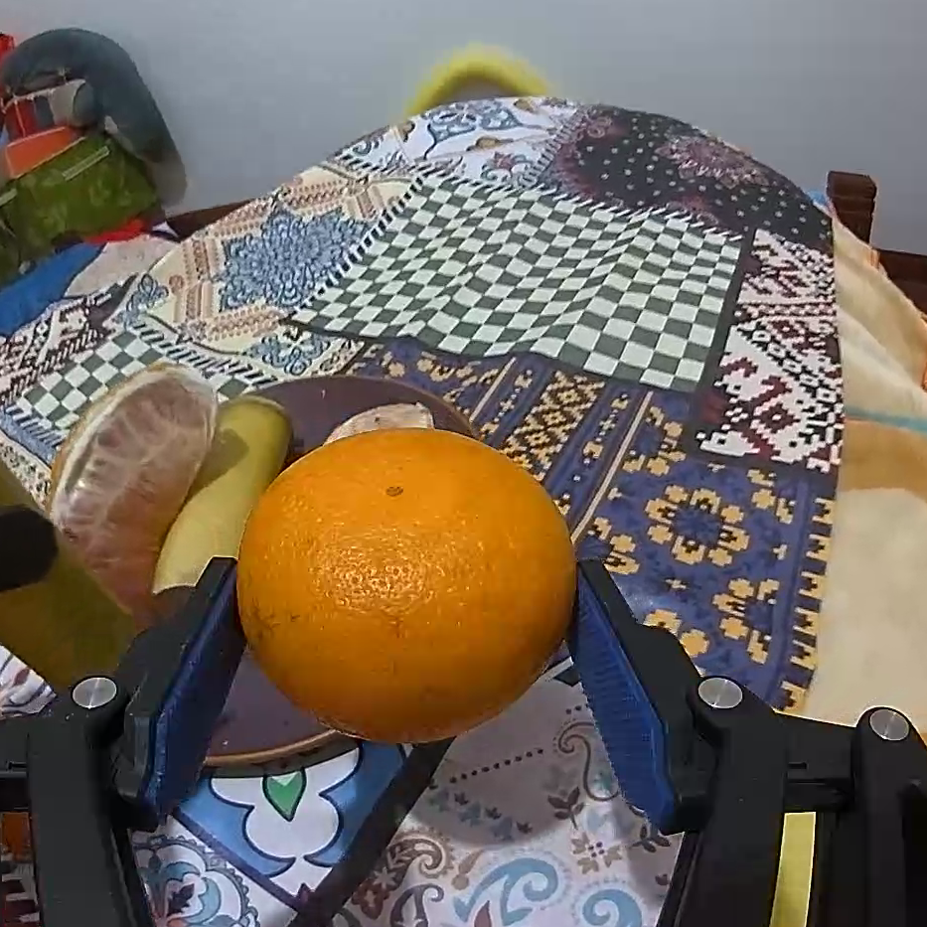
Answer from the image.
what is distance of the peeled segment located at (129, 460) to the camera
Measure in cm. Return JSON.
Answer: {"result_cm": 21.2}
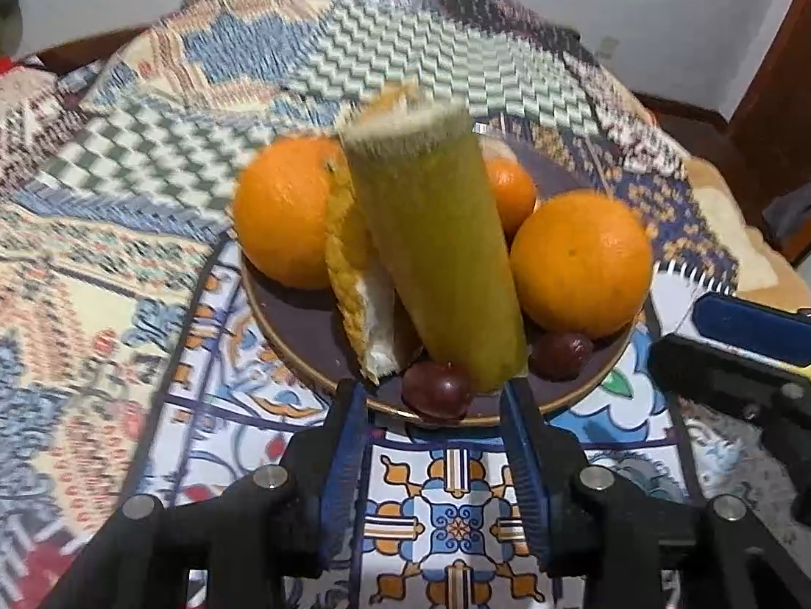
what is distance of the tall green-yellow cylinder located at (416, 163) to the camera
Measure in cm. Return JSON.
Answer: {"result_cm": 10.8}
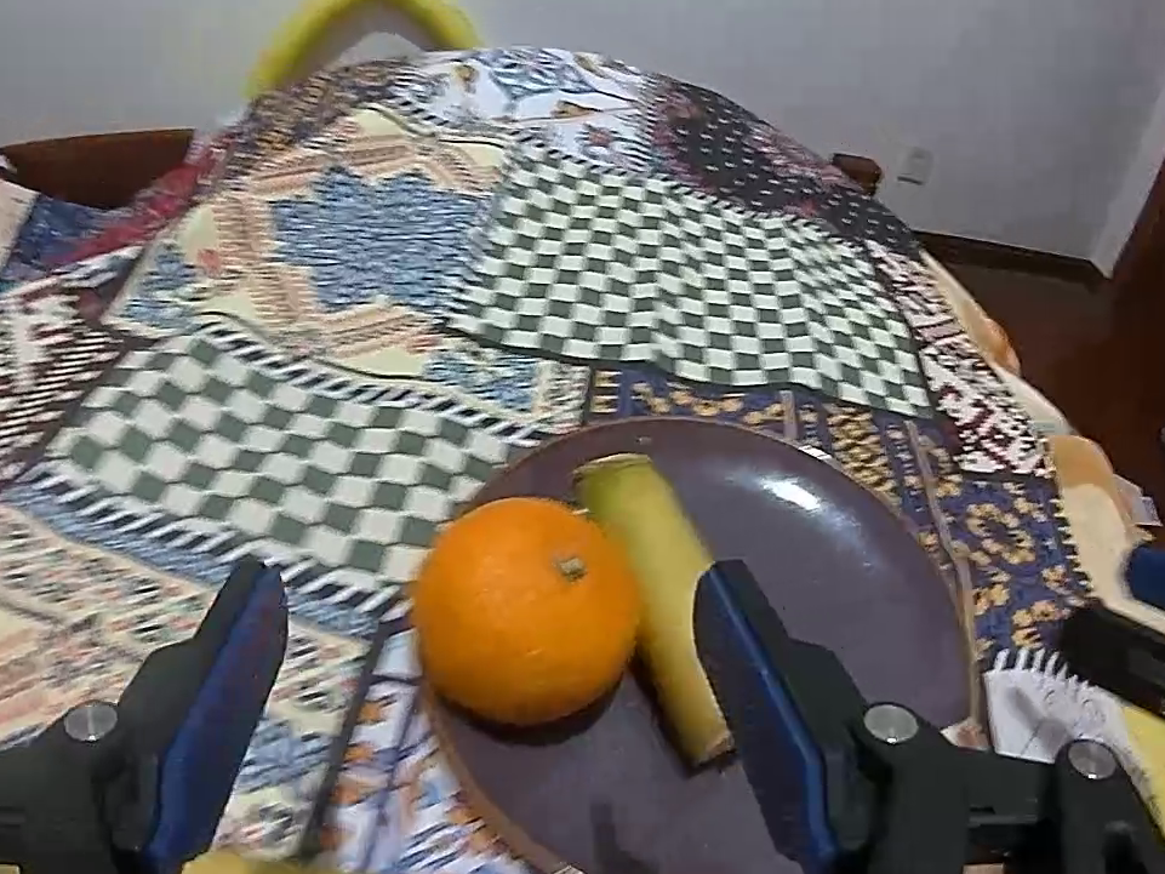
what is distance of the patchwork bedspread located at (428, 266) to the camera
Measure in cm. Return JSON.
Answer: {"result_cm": 40.9}
